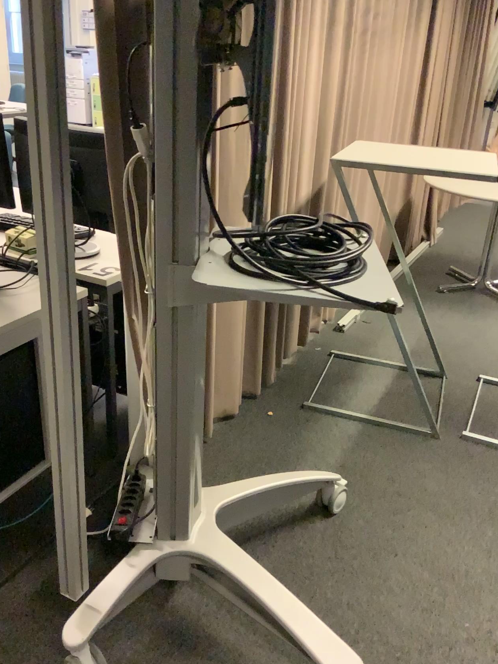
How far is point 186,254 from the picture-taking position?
1.38m

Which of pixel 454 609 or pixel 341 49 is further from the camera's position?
pixel 341 49

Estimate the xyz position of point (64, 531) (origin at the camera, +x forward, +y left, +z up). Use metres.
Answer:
(1.47, 0.43, -0.46)

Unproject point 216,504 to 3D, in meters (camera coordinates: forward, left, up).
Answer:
(1.87, 0.10, -0.51)

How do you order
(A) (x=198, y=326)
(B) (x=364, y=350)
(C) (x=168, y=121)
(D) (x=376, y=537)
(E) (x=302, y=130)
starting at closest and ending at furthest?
(C) (x=168, y=121) < (A) (x=198, y=326) < (D) (x=376, y=537) < (E) (x=302, y=130) < (B) (x=364, y=350)

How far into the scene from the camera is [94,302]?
2.03 meters

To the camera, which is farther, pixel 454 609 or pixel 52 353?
pixel 454 609

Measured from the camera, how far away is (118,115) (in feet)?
5.13

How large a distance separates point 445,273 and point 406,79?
1395mm

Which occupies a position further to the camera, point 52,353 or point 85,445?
point 85,445

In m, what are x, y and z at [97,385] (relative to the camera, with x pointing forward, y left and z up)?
(2.42, 0.58, -0.21)

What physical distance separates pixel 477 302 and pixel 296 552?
2.72m

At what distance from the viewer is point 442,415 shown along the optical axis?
2816mm

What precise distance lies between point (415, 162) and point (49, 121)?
1704 millimetres

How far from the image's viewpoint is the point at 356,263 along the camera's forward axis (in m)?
1.38

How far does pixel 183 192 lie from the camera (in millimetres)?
1328

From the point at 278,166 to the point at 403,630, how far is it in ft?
5.76

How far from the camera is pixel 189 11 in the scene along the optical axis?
3.75 feet

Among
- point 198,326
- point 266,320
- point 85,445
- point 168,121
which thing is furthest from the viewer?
point 266,320

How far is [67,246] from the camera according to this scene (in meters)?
1.17

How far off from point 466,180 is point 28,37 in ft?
5.78

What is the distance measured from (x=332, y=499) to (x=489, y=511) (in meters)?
0.57

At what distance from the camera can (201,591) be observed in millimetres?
1841
